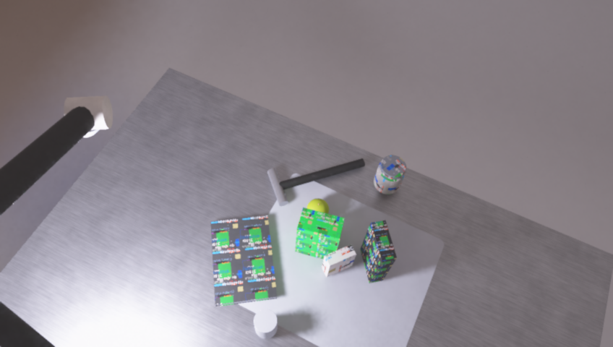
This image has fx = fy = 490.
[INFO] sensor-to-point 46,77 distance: 2.46 m
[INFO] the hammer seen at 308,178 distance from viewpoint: 1.39 m
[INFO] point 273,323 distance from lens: 1.14 m
